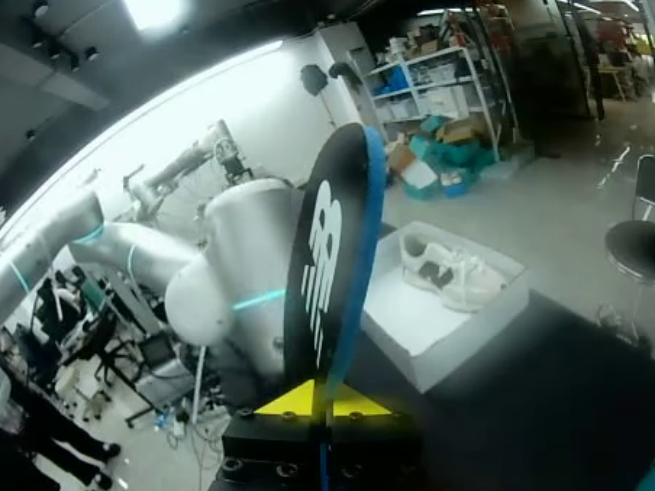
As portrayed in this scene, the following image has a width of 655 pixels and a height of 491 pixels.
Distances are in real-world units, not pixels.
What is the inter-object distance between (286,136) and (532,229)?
12.425 ft

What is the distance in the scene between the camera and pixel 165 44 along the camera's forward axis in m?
3.299

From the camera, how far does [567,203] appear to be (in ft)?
6.377

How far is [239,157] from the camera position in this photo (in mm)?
1574

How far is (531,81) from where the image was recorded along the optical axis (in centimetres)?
366.4

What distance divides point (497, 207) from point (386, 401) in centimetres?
240.1

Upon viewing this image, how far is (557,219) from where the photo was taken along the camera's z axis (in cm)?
185.6

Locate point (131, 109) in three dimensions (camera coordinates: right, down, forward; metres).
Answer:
(-2.840, -2.052, 3.482)

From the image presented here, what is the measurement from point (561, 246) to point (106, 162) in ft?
17.605

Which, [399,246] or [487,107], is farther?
[487,107]

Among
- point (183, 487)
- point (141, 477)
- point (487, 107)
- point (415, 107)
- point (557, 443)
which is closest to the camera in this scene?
point (557, 443)

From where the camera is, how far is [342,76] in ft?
14.344

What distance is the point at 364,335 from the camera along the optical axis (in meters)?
0.654

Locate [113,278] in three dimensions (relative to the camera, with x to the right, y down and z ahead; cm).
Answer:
(-146.4, 19.8, 172.2)

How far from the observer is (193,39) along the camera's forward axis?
3467 mm

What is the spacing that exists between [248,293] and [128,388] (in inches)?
114.84

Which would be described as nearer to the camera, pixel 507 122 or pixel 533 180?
pixel 533 180

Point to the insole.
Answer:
(331, 259)
